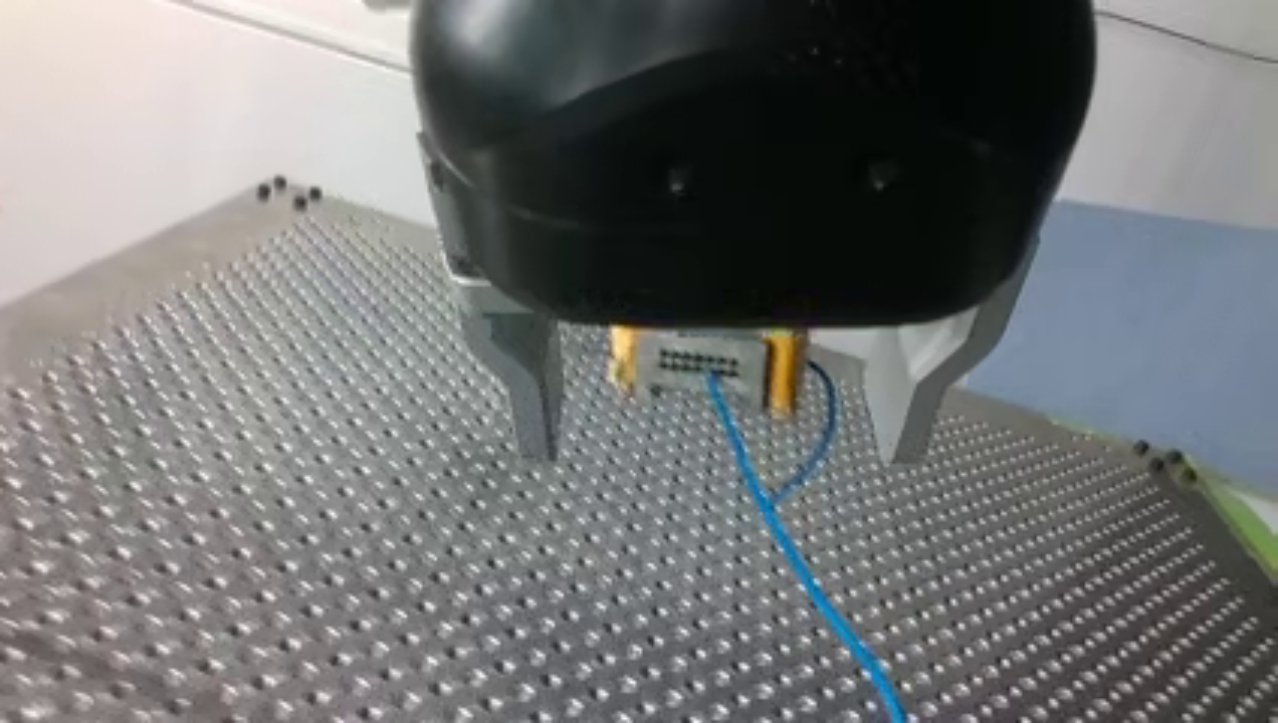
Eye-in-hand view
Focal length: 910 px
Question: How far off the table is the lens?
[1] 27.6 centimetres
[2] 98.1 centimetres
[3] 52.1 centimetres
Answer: [1]

